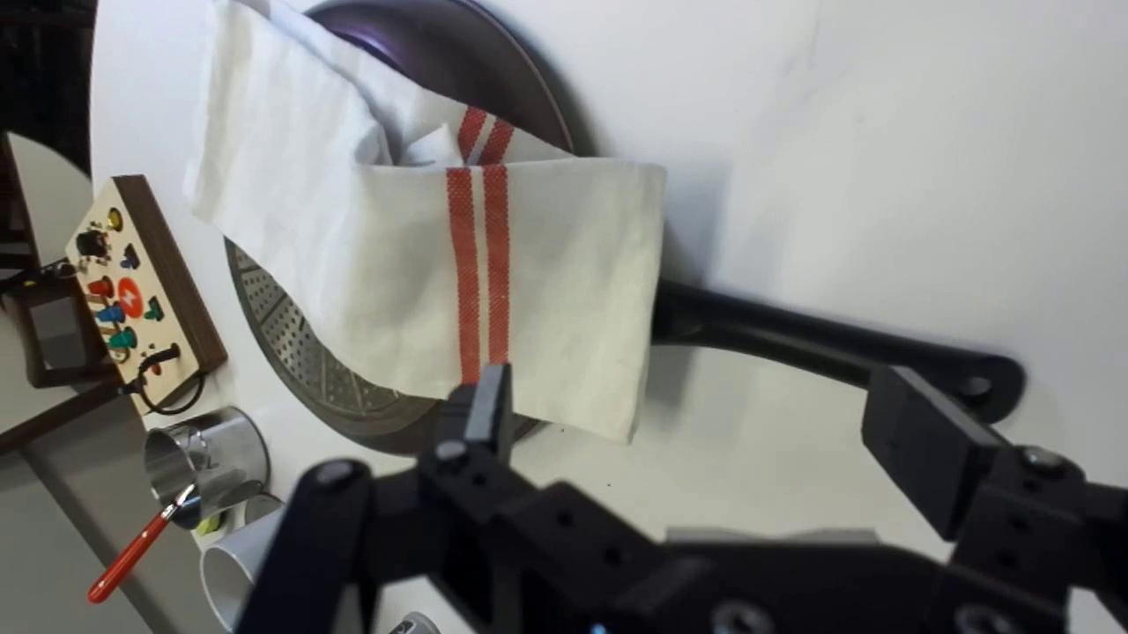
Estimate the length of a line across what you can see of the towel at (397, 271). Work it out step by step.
True span ~ 15.1 cm
Edge pixels: (354, 373), (468, 109)
Apparent span = sqrt((468 - 354)**2 + (373 - 109)**2) = 288 px
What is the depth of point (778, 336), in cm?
30.0
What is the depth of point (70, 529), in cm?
132.1
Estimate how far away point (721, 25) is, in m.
0.298
